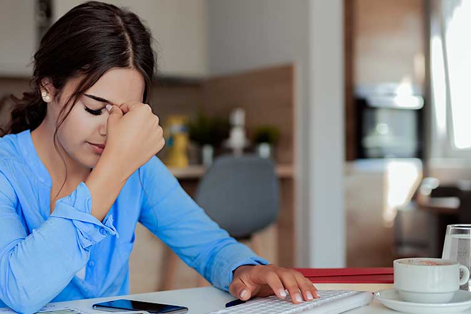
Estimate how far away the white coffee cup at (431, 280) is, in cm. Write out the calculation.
Endpoints: (393, 278), (469, 278)
Real size ≈ 9.5 cm
Size in the image = 469 - 393 = 76 px
Focal length ≈ 760 px
Distance = focal length * real size / size in the image = 760 * 9.5 / 76 = 95.0 cm
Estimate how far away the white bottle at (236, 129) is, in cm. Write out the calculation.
Endpoints: (242, 108), (234, 154)
Real size ≈ 22.2 cm
Size in the image = sqrt((242 - 234)^2 + (154 - 108)^2) = 47 px
Distance = focal length * real size / size in the image = 760 * 22.2 / 47 = 359.0 cm
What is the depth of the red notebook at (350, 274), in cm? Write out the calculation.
Endpoints: (303, 275), (393, 275)
Real size ≈ 14.4 cm
Size in the image = 393 - 303 = 90 px
Distance = focal length * real size / size in the image = 760 * 14.4 / 90 = 121.6 cm
